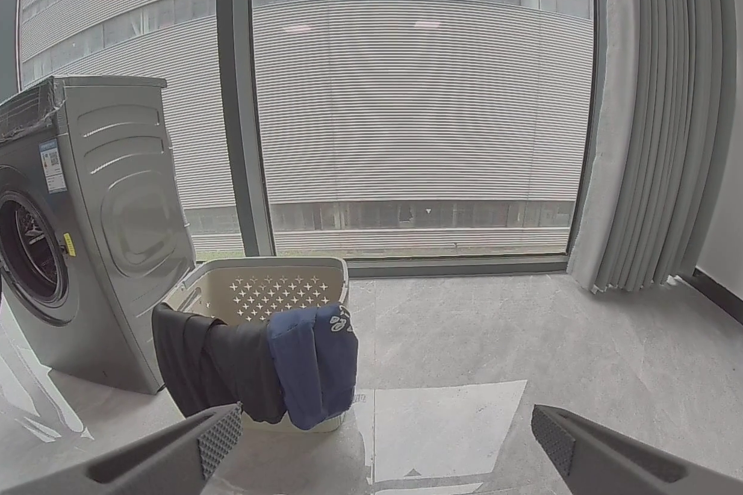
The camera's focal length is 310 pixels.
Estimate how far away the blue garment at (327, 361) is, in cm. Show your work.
Actual size ≈ 14.2 cm
Edges: (278, 375), (356, 354)
Apparent size = √((356 - 278)² + (375 - 354)²) = 81 px
Depth = focal length · actual size / apparent size = 310 · 14.2 / 81 = 54.3 cm
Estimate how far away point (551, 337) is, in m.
0.962
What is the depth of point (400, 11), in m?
1.011
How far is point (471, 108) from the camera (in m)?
1.172
